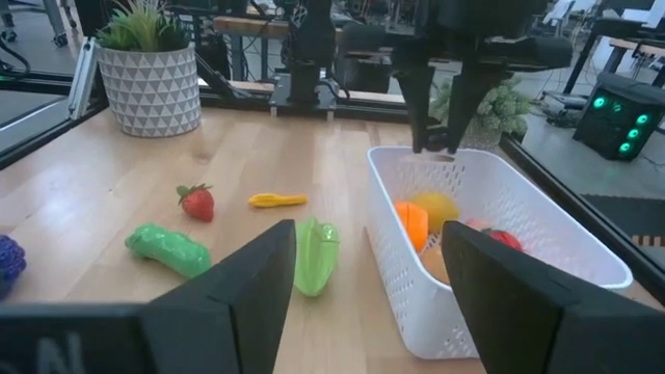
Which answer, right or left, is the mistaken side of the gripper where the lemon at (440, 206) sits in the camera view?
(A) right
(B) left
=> B
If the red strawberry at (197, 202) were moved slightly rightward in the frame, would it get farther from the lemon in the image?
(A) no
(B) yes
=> A
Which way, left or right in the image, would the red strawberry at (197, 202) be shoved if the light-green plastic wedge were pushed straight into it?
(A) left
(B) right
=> A
